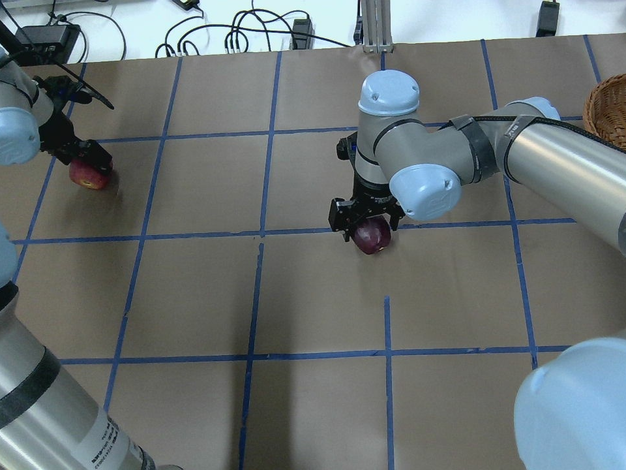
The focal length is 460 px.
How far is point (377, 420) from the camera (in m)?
0.740
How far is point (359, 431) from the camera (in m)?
0.737
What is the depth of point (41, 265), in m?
0.896
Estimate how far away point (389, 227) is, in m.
0.841
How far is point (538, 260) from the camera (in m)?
0.838
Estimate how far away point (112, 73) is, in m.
1.094
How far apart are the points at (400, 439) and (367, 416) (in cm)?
6.4
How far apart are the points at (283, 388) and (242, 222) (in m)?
0.333
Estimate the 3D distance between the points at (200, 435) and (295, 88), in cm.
73.2
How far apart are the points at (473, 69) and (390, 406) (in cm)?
74.1
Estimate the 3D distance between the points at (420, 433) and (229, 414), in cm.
31.7
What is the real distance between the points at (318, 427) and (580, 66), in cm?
92.8
